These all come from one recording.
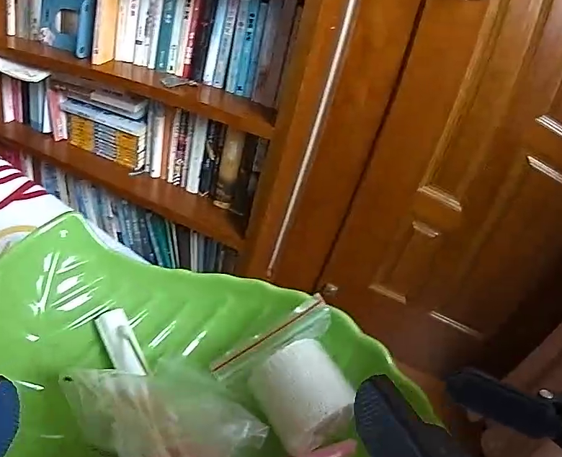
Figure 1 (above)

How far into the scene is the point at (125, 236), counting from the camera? 1101 mm
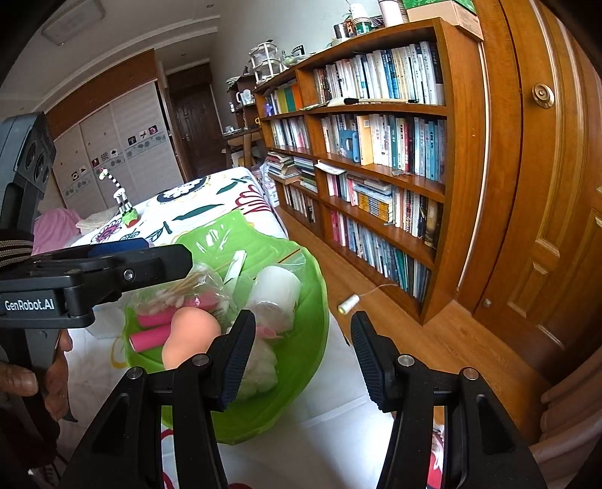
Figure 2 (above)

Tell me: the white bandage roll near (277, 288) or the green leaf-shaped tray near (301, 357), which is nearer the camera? The green leaf-shaped tray
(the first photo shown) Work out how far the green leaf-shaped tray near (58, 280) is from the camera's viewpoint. 189 mm
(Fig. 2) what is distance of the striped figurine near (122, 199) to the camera 429 mm
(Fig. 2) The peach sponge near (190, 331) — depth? 136 mm
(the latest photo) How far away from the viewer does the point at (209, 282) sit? 180 mm
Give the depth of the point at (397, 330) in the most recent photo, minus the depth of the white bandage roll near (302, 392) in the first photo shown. 726 mm
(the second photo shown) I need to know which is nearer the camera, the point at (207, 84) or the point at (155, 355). The point at (155, 355)
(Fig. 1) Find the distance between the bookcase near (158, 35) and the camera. 806 mm
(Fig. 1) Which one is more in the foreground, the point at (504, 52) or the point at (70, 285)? The point at (70, 285)
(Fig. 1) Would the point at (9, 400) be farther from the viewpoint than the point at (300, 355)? No
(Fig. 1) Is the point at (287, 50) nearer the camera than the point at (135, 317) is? No
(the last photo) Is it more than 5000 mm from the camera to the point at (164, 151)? No
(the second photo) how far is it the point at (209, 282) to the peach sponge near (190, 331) 53 mm
